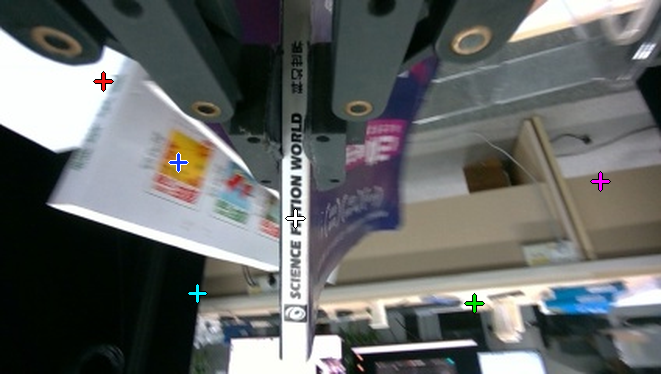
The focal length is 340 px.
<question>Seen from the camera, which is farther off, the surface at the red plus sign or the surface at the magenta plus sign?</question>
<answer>The surface at the magenta plus sign.</answer>
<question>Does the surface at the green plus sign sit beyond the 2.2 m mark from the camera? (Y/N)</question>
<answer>N.</answer>
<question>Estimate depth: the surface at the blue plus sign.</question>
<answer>0.15 m.</answer>
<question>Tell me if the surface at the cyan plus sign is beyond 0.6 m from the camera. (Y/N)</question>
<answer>Y.</answer>
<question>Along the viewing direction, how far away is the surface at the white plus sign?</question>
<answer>0.09 m.</answer>
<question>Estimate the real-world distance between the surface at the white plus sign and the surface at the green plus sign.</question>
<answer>1.67 m.</answer>
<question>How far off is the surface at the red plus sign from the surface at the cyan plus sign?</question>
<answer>1.10 m.</answer>
